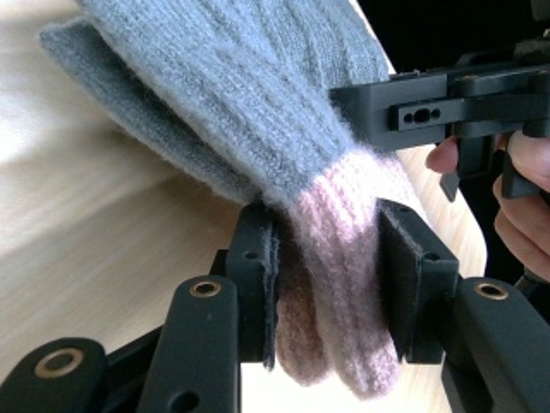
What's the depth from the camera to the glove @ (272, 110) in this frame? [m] I'd say 0.089 meters.
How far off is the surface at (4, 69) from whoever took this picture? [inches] The camera is 4.5 inches from the surface at (4, 69).
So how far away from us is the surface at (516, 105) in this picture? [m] Maybe 0.113 meters.
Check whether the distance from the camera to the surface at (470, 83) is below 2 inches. Nope
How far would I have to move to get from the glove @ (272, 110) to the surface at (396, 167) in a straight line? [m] Around 0.058 meters, point to point.
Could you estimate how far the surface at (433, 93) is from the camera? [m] Roughly 0.123 meters.
